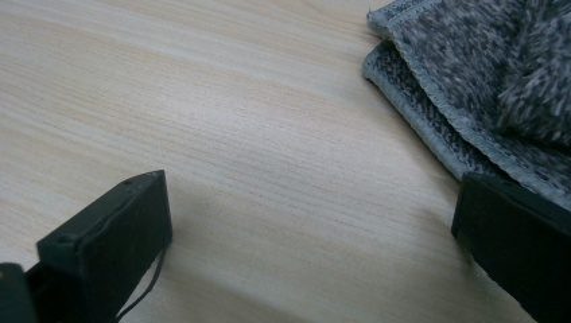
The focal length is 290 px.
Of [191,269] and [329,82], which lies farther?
[329,82]

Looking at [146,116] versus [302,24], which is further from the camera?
[302,24]

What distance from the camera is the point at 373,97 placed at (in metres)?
0.123

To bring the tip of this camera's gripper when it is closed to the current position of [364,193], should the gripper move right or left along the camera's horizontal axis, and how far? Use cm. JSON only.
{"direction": "right", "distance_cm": 1.9}

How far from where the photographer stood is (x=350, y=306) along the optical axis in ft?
0.287

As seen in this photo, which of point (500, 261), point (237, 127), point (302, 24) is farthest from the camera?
point (302, 24)

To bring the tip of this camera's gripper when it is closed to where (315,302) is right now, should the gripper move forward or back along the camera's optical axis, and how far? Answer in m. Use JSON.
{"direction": "back", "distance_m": 0.024}

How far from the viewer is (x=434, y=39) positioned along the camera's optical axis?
11.1 cm

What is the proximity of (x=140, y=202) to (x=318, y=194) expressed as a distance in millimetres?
58

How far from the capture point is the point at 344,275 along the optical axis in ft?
0.300

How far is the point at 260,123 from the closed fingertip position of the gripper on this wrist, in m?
0.029

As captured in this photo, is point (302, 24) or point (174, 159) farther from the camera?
point (302, 24)

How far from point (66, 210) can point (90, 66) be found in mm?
68

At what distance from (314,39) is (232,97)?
5.0 cm

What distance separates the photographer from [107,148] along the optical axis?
112 millimetres

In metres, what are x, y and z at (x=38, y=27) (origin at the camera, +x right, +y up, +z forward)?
(-0.121, 0.066, 0.143)

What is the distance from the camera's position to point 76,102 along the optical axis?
0.122 meters

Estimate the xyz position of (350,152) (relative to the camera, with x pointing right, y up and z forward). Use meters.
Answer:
(0.025, 0.003, 0.111)

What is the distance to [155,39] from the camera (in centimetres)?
13.9

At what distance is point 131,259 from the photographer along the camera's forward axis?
66 mm

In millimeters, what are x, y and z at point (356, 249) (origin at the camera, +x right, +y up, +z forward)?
(23, -29, 95)

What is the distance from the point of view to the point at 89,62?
13.3 cm

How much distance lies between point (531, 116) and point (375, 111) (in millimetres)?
50

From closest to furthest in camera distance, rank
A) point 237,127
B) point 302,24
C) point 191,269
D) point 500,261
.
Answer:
point 500,261
point 191,269
point 237,127
point 302,24

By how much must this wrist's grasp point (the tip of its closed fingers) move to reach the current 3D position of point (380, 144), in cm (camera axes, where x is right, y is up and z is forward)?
(2.8, 1.3, 0.0)

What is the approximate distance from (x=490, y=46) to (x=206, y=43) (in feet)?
0.393

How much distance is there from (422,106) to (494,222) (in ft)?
0.170
